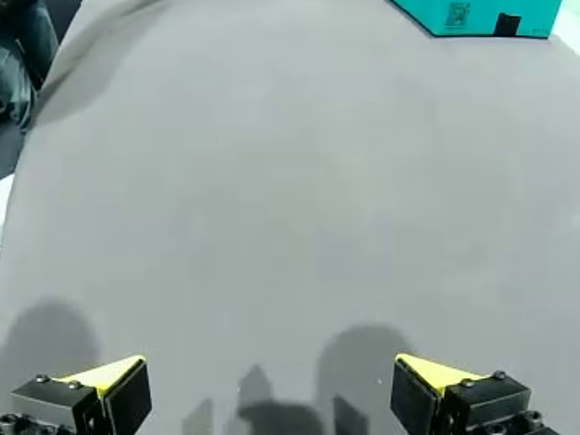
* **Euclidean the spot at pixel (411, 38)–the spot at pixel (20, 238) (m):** 0.566
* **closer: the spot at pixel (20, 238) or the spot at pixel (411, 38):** spot at pixel (20, 238)
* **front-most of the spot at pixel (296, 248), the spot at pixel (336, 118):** spot at pixel (296, 248)
